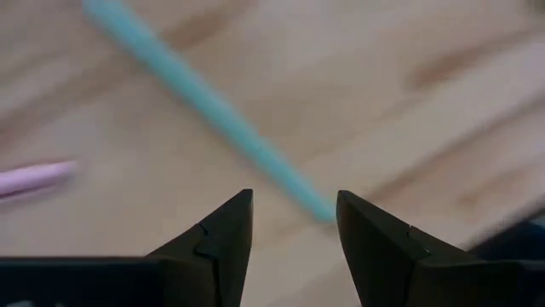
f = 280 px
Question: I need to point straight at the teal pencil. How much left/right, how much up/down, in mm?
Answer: left by 40, up by 29

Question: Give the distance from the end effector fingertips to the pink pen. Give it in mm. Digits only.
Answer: 123

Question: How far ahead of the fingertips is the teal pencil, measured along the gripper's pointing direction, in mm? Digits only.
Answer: 39

